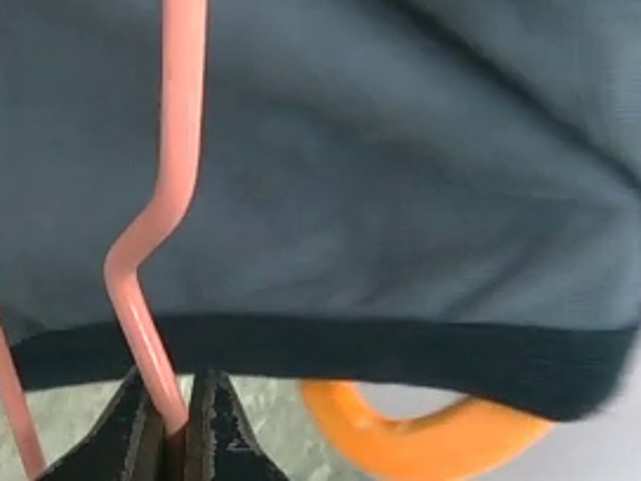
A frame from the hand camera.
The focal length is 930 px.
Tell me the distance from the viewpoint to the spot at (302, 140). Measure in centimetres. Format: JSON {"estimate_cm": 15.1}
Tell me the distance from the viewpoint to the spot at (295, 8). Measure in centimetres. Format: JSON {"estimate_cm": 13.8}
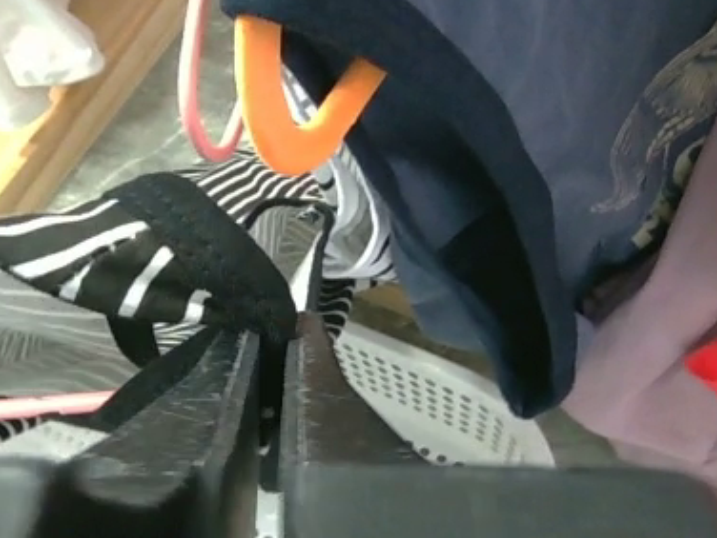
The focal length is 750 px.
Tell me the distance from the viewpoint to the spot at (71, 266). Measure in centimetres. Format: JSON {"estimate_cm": 12.1}
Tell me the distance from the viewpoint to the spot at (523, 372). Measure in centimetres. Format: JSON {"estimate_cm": 33.9}
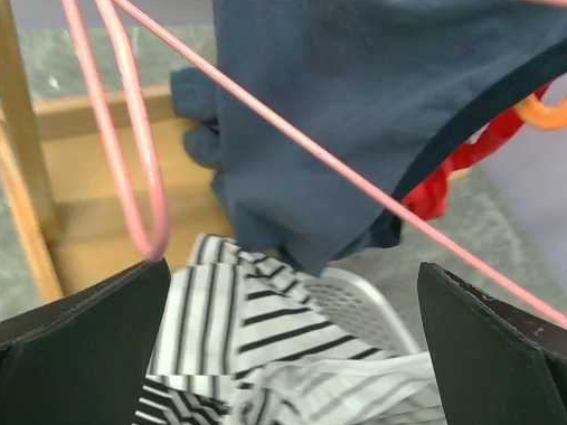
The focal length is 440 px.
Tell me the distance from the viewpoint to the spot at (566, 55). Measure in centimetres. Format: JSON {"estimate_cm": 19.7}
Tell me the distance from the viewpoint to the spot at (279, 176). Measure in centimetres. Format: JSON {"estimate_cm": 39.0}
